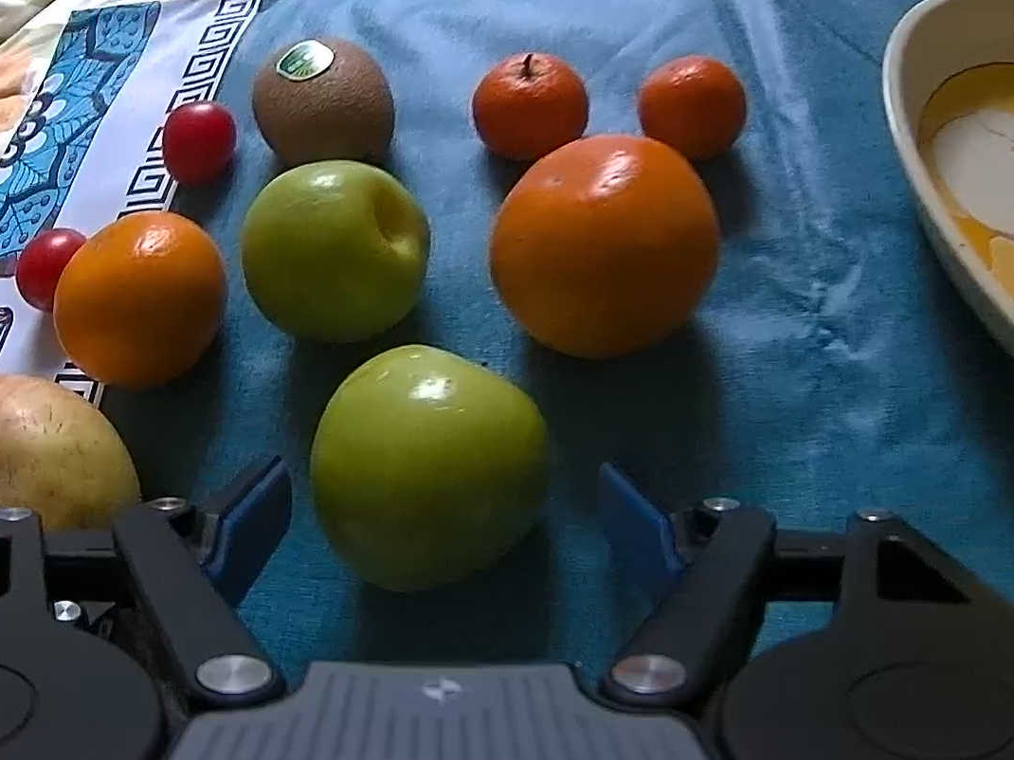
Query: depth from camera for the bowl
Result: 16.4 centimeters
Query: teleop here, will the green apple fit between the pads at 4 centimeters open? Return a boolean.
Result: false
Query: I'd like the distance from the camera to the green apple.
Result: 14.1 centimeters
